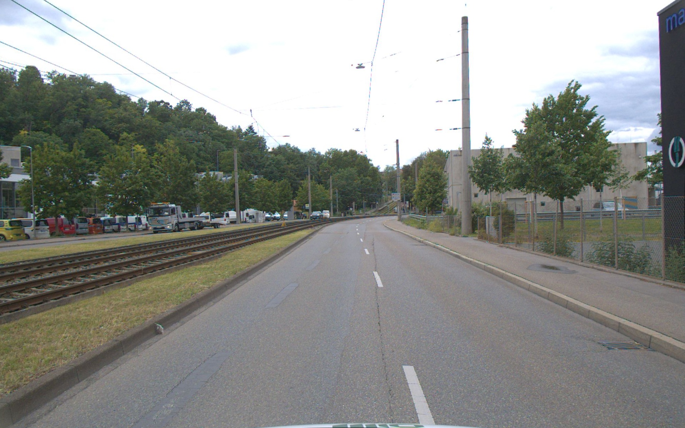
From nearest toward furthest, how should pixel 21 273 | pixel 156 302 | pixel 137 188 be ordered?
pixel 156 302
pixel 21 273
pixel 137 188

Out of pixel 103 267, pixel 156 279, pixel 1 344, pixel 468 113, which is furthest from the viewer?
pixel 468 113

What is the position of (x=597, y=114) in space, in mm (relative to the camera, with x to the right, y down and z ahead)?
(15111, -5538, 34889)

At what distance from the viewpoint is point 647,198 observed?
462 inches

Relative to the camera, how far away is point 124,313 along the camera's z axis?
826cm

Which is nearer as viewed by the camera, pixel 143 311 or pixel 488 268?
pixel 143 311

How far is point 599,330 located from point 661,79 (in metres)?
13.7

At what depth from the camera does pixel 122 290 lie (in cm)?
1105

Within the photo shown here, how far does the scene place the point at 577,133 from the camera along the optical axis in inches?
1352

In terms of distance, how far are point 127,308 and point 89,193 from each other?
141ft

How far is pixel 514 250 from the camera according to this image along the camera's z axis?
20.0m

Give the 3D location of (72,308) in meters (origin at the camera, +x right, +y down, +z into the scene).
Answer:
(-4.32, 1.46, 9.02)

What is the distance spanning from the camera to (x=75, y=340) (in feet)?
21.1

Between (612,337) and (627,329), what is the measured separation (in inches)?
17.3

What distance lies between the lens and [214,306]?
30.9ft

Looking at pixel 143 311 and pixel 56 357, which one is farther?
pixel 143 311

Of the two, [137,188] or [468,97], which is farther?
[137,188]

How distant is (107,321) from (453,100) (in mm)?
29490

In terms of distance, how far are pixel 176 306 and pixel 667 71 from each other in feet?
54.5

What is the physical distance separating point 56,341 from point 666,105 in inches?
719

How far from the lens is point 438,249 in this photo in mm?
23322

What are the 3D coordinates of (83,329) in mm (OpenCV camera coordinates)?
(-3322, 1422, 7229)

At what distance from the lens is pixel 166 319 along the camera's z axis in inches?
299
